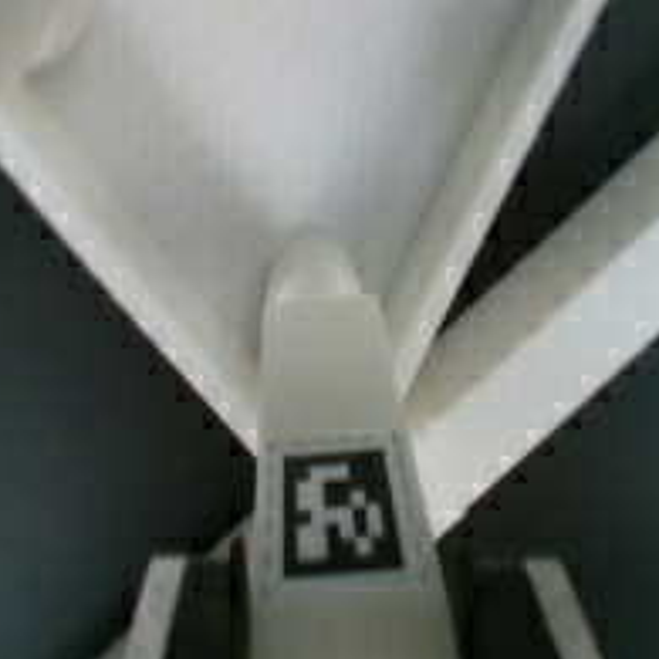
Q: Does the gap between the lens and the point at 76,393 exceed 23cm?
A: No
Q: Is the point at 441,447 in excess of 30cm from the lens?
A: No
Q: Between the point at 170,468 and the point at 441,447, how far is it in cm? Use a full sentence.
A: A straight line from the point at 441,447 to the point at 170,468 would be 9.4cm long.
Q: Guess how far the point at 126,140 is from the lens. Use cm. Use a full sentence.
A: From where the picture was taken, the point at 126,140 is about 16.5cm away.
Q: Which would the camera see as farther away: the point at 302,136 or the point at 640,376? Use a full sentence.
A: Between the point at 302,136 and the point at 640,376, the object deeper in the scene is the point at 640,376.
